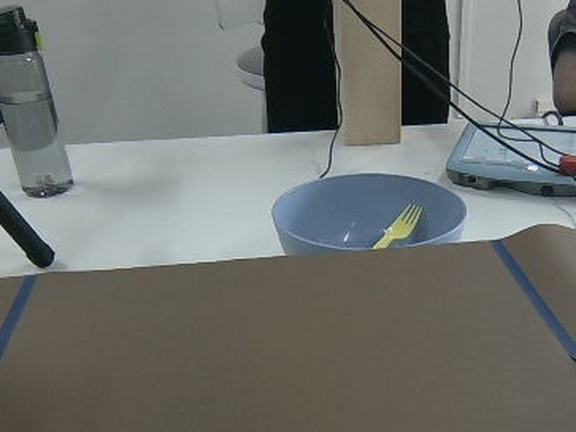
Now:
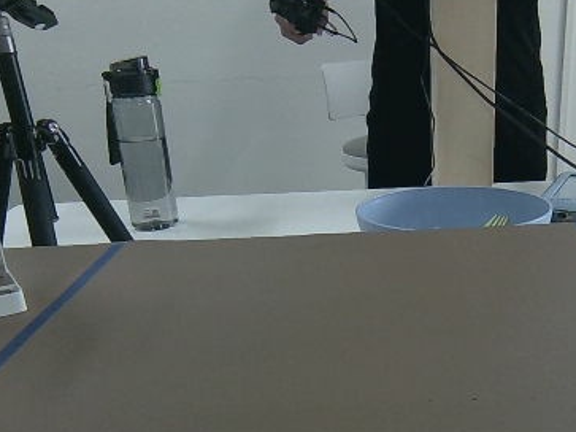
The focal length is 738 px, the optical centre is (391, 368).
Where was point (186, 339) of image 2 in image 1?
[128, 430]
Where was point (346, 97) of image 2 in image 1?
[237, 3]
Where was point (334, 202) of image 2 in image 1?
[237, 156]
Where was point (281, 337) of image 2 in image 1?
[223, 425]
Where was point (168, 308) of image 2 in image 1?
[102, 383]
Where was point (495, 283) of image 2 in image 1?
[421, 337]
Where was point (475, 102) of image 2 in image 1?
[382, 51]
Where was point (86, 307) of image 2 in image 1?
[15, 382]
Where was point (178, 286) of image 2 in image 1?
[106, 347]
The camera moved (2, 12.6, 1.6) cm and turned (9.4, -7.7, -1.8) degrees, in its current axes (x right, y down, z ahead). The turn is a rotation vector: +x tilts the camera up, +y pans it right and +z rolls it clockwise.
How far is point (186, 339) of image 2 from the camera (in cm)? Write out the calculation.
Same point in image 1: (128, 430)
Lens distortion: small
With the camera's turn undone = (128, 430) rotated by (-9.4, 7.7, 1.8) degrees = (226, 543)
Parallax in y = 543 - 339 = 204 px
Pixels from centre = 543 - 368 = 175 px
Depth = (focal length · move down - pixels from centre · move ahead) / parallax = (738 · 12.6 - 175 · 1.6) / 204 = (9298.8 - 280) / 204 = 9018.8 / 204 = 44.2 cm
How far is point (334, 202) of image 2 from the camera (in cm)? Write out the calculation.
Same point in image 1: (237, 156)
Lens distortion: small
With the camera's turn undone = (237, 156) rotated by (-9.4, 7.7, 1.8) degrees = (346, 282)
Parallax in y = 282 - 202 = 80 px
Pixels from centre = 282 - 368 = -86 px
Depth = (focal length · move down - pixels from centre · move ahead) / parallax = (738 · 12.6 - (-86) · 1.6) / 80 = (9298.8 - (-137.6)) / 80 = 9436.4 / 80 = 118.0 cm
